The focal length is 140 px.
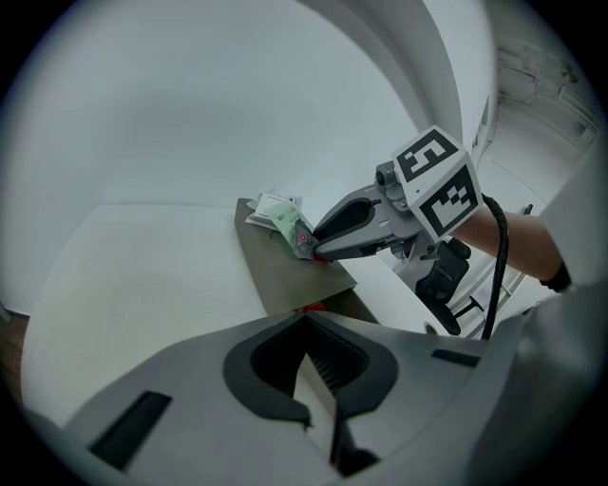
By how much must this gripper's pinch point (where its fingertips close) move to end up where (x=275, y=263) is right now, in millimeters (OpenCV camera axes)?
(-44, -28, 61)

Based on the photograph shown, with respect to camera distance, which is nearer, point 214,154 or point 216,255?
point 216,255

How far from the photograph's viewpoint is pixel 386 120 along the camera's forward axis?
385 mm

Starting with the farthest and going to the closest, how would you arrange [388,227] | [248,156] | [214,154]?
[248,156] > [214,154] > [388,227]

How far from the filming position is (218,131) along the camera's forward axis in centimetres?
23.0

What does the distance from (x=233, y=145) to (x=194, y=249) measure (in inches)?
9.36

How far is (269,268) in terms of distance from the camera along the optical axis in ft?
0.538

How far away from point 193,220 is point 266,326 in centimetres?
29.2

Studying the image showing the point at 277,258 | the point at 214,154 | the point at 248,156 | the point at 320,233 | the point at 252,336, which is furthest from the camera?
the point at 248,156

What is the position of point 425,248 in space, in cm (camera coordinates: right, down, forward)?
(12.7, 0.6, 12.5)

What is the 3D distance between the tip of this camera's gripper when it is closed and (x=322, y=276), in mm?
74

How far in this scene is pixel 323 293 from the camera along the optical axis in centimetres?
15.9

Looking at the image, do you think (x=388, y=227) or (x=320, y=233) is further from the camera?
(x=320, y=233)

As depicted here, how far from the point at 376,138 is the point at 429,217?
518mm

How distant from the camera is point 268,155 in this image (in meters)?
0.319

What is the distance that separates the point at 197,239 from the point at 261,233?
133 millimetres

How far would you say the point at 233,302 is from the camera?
17.3 cm

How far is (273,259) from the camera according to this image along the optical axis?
0.174 m

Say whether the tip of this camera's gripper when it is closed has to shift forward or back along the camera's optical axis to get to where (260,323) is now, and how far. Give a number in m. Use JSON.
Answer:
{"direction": "back", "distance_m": 0.026}

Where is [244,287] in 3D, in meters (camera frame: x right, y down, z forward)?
(-0.089, 0.066, 0.199)

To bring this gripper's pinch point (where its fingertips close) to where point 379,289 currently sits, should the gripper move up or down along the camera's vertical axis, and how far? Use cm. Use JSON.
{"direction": "down", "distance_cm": 6.6}

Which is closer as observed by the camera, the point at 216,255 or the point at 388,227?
the point at 388,227

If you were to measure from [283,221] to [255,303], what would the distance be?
122 mm

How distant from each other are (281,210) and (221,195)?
221mm

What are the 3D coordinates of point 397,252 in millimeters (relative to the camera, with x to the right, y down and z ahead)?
(126, 13, 174)

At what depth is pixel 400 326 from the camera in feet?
0.832

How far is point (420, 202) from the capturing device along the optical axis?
87 mm
